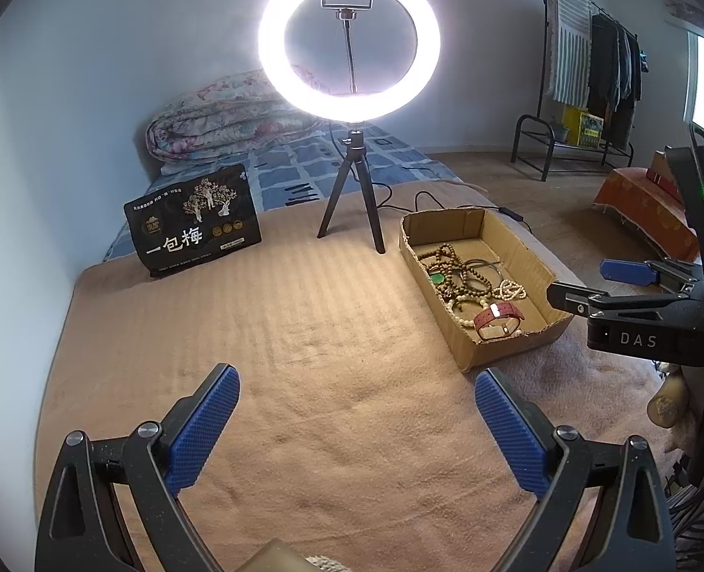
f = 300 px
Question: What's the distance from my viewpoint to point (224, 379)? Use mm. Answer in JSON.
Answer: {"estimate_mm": 100}

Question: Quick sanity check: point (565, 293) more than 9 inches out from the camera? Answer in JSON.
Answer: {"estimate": false}

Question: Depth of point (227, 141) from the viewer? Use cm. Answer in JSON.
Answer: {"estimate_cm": 98.9}

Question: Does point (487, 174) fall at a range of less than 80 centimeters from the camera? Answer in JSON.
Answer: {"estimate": false}

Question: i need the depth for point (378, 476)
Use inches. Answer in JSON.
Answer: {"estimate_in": 9.6}

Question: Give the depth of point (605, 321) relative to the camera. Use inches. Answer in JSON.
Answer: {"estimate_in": 4.3}

